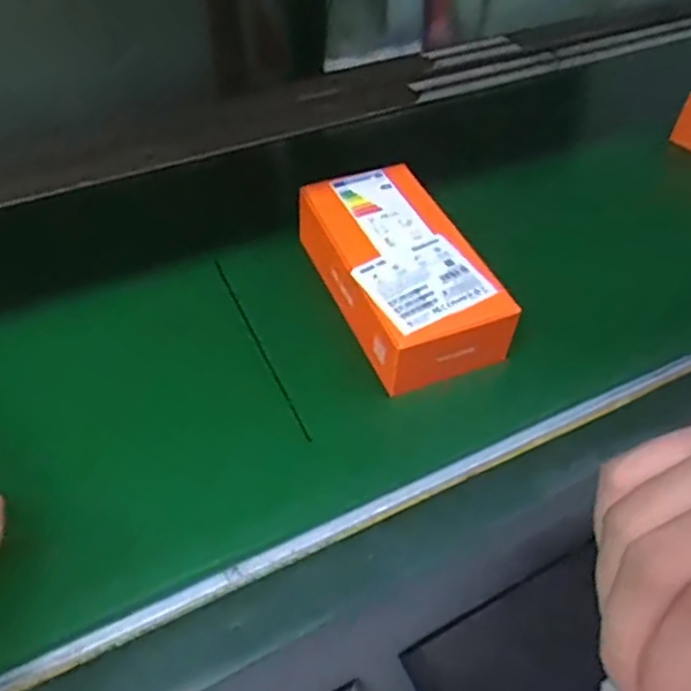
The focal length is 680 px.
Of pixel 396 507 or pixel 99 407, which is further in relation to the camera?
pixel 99 407

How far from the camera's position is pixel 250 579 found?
0.40 meters

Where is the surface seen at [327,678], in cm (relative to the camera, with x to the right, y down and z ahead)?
(-0.6, 11.1, 22.6)

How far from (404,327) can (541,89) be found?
1.439 ft

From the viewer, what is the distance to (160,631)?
1.256 feet

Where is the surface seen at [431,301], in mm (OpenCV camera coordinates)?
(60, -31, 476)

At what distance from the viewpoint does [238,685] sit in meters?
0.22

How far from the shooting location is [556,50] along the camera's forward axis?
75.1 cm

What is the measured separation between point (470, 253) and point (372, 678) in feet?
1.16

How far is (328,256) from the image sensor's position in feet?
1.78

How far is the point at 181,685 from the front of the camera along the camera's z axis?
1.190ft

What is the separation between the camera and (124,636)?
1.235 feet

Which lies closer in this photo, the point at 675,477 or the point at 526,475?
the point at 675,477

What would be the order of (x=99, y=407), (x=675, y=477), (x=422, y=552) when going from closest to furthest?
1. (x=675, y=477)
2. (x=422, y=552)
3. (x=99, y=407)

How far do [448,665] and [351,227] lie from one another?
0.36m

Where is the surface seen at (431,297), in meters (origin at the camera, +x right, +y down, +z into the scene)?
(0.060, -0.034, 0.479)

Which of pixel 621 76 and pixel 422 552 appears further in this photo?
pixel 621 76

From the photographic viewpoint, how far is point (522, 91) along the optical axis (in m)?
0.75

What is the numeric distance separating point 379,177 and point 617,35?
16.04 inches

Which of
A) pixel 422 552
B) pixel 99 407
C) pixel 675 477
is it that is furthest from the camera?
pixel 99 407

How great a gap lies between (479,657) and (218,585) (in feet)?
0.65

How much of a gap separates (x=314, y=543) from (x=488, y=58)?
0.56 metres

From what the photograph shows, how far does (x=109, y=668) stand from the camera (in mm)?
370
